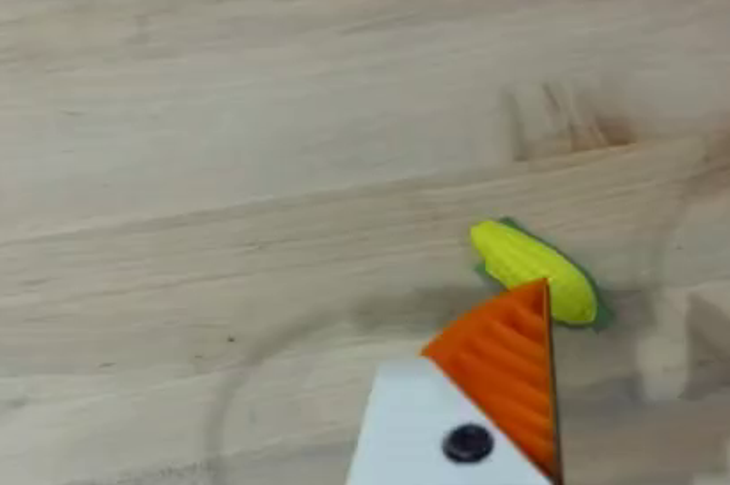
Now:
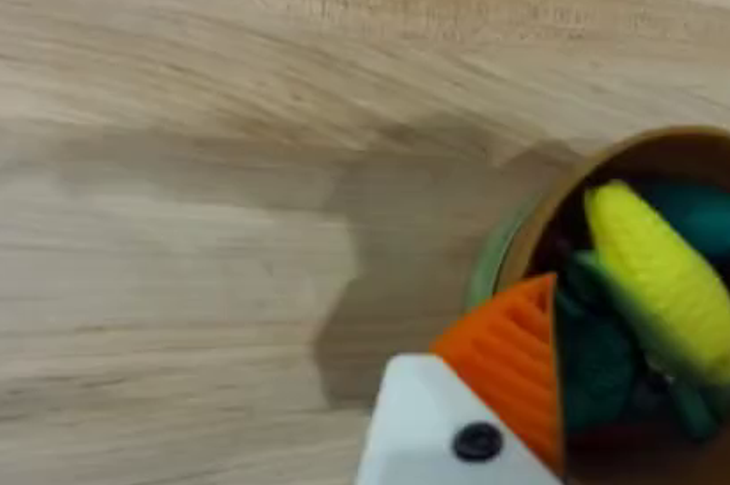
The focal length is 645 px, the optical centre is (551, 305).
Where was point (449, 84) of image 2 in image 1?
out of view
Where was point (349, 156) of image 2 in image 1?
out of view
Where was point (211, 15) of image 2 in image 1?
out of view
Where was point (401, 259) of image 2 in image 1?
out of view
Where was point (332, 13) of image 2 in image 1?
out of view
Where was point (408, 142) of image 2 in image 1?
out of view
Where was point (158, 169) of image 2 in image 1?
out of view
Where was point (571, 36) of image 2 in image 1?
out of view
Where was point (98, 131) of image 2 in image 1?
out of view
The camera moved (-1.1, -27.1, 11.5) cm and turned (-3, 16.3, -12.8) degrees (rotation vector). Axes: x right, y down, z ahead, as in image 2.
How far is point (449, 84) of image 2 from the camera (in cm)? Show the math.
Same point in image 1: out of view, so can't triangulate
Depth by eye ≈ 29.6 cm
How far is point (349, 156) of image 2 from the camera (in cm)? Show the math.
Same point in image 1: out of view, so can't triangulate
Depth by eye ≈ 27.7 cm
